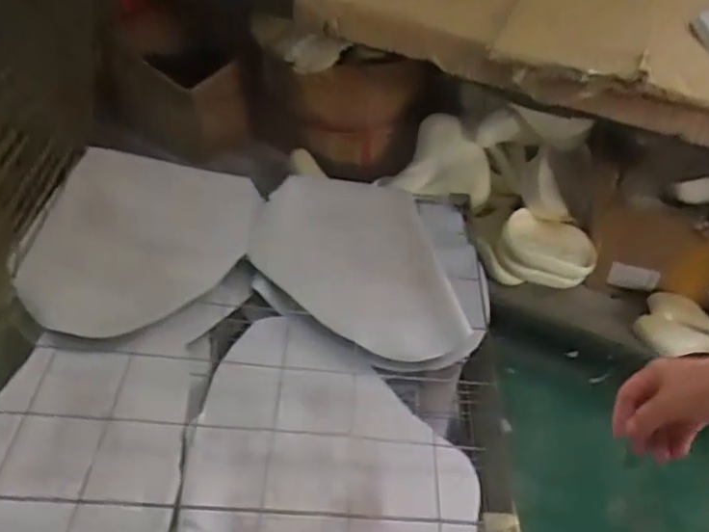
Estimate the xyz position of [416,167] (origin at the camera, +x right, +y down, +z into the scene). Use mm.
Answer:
(135, -214, 1342)

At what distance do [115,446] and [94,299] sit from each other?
231mm

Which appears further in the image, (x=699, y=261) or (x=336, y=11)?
(x=699, y=261)

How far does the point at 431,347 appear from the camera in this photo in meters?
0.89

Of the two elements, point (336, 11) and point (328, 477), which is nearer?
point (328, 477)

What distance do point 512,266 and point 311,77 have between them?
0.57 m

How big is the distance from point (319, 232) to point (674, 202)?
0.69 meters

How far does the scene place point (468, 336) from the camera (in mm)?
905

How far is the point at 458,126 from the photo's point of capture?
1.32 metres

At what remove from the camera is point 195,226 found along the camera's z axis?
1044mm

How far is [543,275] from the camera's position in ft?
4.22

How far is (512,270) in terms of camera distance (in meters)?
1.28

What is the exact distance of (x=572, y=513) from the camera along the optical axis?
115.2 cm

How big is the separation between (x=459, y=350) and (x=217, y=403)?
34.4cm

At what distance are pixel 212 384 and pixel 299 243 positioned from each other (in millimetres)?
291

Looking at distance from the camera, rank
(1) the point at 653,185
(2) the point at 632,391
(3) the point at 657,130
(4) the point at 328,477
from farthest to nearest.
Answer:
(1) the point at 653,185 → (3) the point at 657,130 → (4) the point at 328,477 → (2) the point at 632,391

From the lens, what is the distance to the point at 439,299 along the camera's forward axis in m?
0.96

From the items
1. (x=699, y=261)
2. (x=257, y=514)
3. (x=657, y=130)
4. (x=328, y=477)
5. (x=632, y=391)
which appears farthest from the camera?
(x=699, y=261)

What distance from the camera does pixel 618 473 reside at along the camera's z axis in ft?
3.89

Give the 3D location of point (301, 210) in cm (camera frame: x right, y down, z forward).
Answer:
(-8.5, -9.1, 102.0)

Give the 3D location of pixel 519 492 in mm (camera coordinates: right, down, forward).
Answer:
(314, 429, 1169)

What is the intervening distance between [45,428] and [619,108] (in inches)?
34.34

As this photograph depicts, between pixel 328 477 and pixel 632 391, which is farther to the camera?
pixel 328 477
